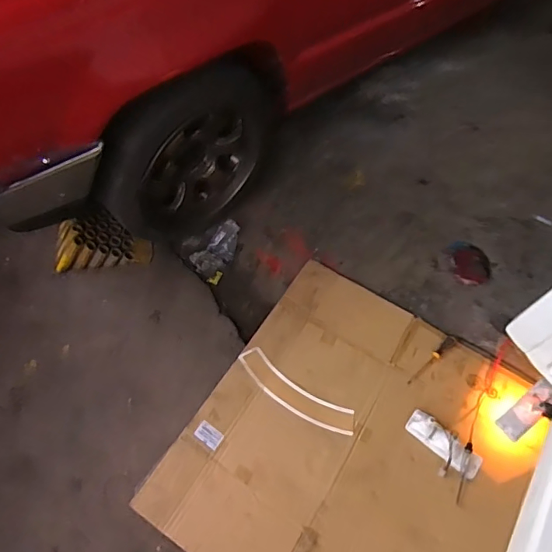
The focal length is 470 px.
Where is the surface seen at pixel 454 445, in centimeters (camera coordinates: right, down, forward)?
(52.5, 50.3, 141.4)

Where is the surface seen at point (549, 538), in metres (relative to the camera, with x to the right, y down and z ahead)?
(0.358, 0.345, 0.634)

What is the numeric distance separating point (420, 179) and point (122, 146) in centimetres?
122.2

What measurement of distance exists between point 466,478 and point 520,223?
3.396ft

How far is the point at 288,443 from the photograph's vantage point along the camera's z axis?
1.396 m

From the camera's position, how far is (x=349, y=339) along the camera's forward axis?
1630 millimetres

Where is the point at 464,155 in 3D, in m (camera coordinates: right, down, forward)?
(0.761, -0.486, 1.958)

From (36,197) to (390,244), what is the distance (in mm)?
1252

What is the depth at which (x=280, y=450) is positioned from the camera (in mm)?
1383

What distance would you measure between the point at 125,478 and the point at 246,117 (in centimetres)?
120.2

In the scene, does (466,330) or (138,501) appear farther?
(466,330)

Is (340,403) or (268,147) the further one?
(268,147)

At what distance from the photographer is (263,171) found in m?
1.794

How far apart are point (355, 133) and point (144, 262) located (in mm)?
999

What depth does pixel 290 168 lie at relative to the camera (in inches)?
72.54

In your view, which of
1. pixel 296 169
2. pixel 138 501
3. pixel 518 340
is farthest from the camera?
pixel 296 169

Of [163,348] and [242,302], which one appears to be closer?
[163,348]

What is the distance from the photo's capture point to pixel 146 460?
1306 millimetres

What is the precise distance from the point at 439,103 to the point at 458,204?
0.693 metres

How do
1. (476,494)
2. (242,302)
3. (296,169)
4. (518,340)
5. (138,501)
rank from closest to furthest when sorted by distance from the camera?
(518,340) < (138,501) < (476,494) < (242,302) < (296,169)

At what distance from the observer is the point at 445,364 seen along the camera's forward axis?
1.631 m

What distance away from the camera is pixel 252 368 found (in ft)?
4.922

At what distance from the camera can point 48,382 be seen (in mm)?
1396
